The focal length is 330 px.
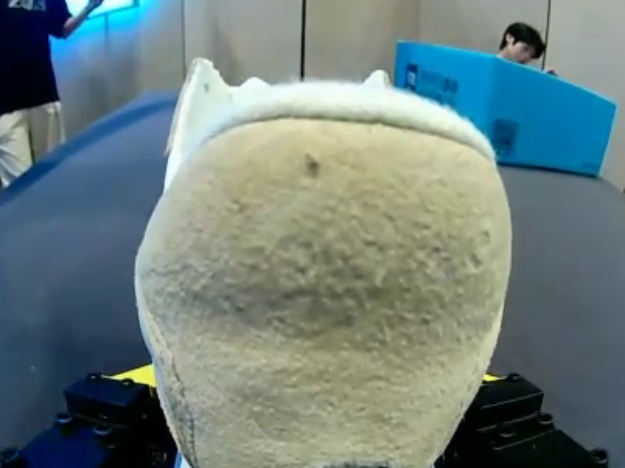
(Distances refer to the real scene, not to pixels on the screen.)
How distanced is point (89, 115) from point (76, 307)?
2.09m

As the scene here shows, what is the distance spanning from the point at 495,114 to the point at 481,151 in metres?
0.39

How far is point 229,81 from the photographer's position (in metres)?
1.68

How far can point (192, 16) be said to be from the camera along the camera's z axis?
1.47 meters

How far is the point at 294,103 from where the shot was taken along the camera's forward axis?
0.154ft

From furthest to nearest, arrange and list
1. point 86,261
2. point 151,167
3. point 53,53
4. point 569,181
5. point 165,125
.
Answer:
point 53,53
point 165,125
point 569,181
point 151,167
point 86,261

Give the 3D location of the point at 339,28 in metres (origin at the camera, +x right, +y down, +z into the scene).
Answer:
(0.146, -1.069, 1.462)

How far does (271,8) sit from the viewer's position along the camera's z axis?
1400 mm

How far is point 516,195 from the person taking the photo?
30.7cm

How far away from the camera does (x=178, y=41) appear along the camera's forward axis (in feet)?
5.16

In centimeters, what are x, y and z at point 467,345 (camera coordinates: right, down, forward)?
(2.8, 2.0, 5.1)

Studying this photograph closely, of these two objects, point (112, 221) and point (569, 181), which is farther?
point (569, 181)

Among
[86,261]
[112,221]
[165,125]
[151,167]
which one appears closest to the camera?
[86,261]

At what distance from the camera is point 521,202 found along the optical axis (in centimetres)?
29.3

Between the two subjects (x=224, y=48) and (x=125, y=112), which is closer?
(x=125, y=112)

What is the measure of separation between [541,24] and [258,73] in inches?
68.10

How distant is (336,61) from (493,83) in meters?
1.44

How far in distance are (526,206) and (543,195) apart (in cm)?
6.2

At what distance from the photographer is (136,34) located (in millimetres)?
1467

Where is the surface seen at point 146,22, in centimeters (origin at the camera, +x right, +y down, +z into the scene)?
(-96.1, -125.1, 144.7)

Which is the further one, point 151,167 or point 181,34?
point 181,34

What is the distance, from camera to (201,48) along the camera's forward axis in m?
1.59

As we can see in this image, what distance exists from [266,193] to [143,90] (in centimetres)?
212.5
